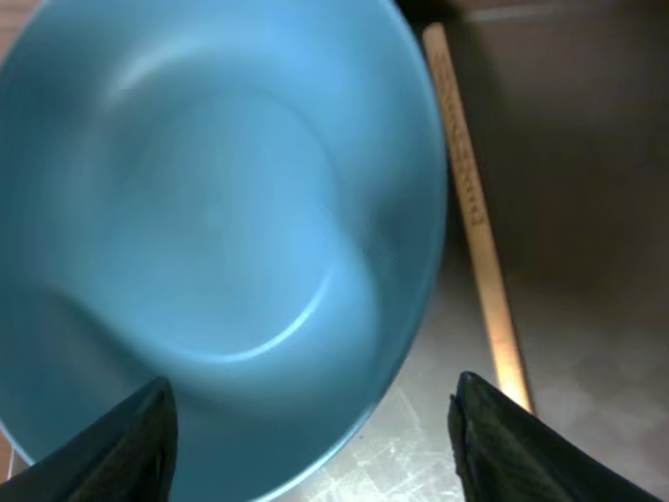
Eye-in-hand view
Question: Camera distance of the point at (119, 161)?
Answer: about 20 cm

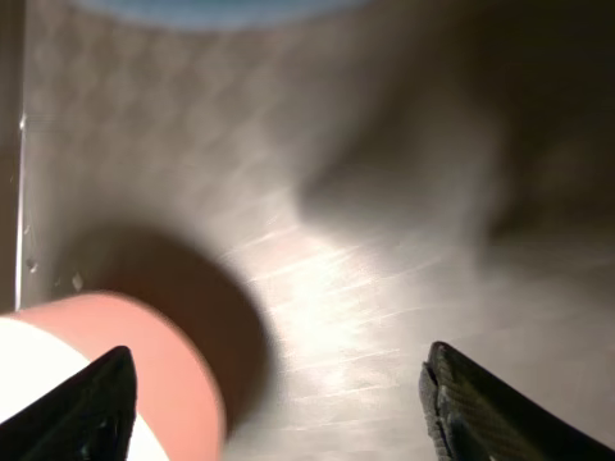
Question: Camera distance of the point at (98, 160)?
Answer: about 15 cm

